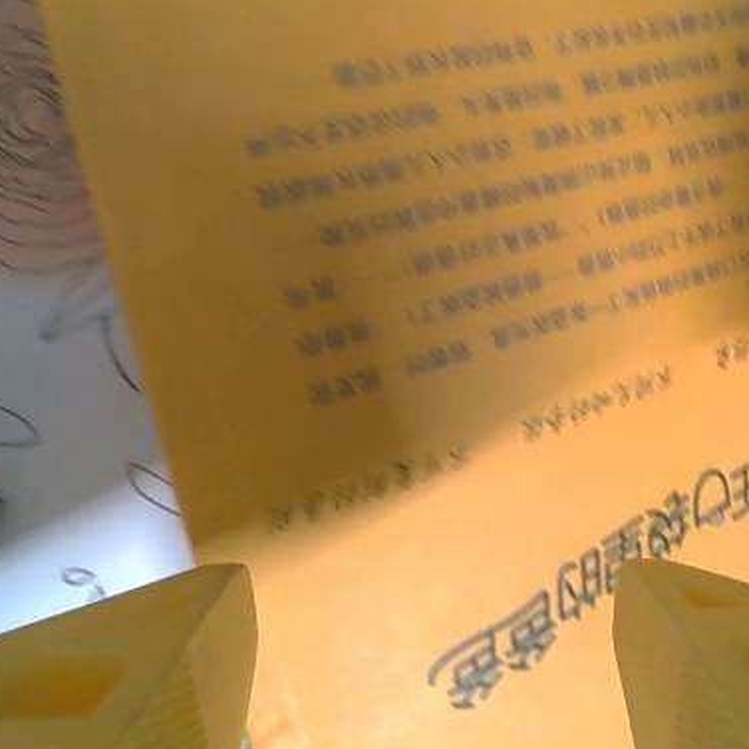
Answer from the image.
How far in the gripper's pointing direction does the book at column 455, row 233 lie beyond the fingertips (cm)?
4.1 centimetres.

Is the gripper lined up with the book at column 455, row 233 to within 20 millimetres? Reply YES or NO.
NO.

